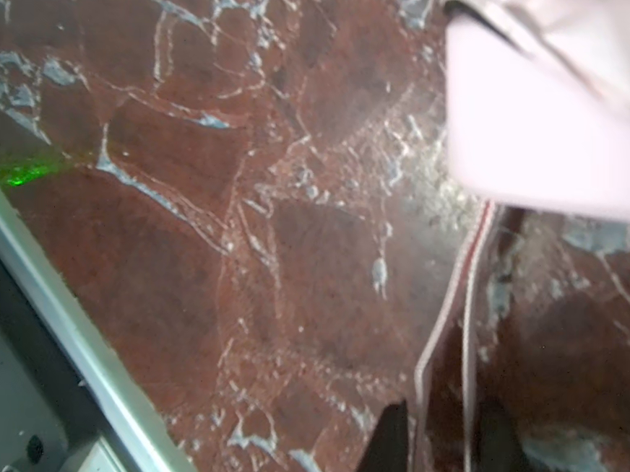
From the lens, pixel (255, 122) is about 12 cm away.
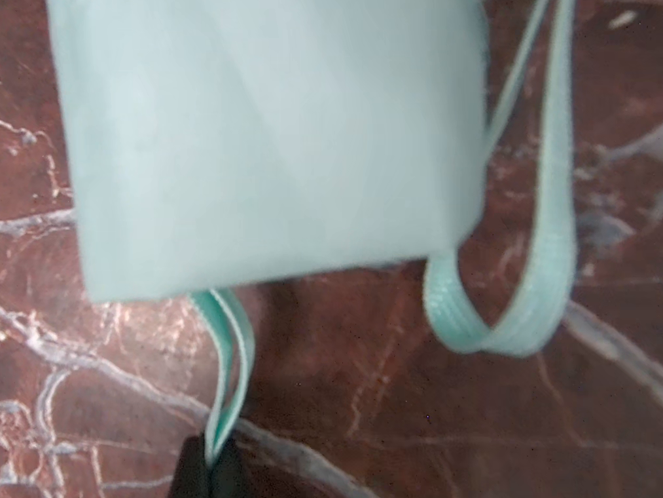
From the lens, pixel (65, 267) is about 9 cm away.
